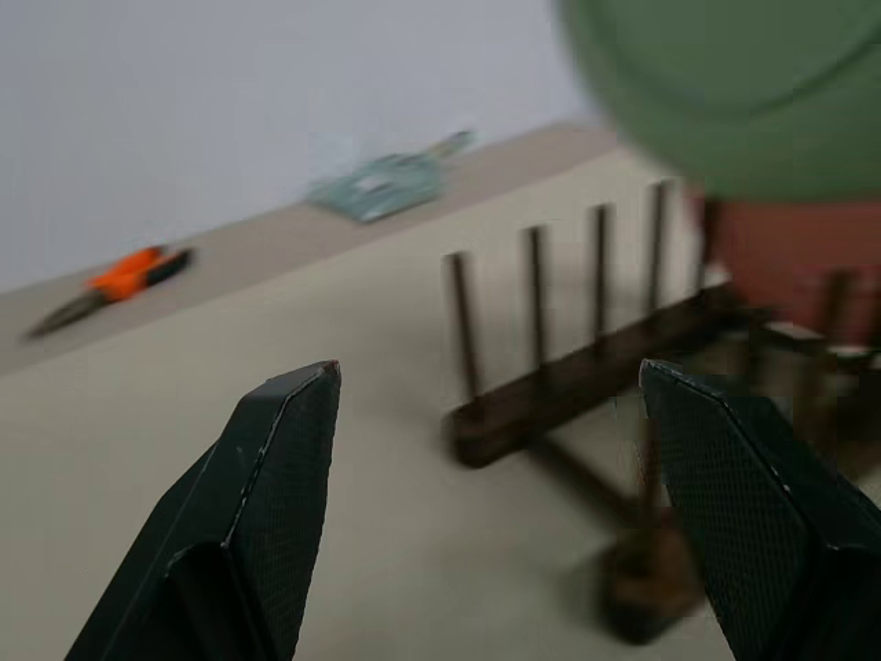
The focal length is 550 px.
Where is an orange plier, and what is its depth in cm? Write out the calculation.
Pixel: (147, 267)
Edges: (42, 320), (183, 249)
Span in the image = √((183 - 42)² + (320 - 249)²) = 158 px
Real span ≈ 12.6 cm
Distance from the camera = focal length × real span / span in the image = 550 × 12.6 / 158 = 43.9 cm
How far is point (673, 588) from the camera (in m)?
0.167
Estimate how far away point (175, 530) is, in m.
0.060
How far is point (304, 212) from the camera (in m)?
0.604
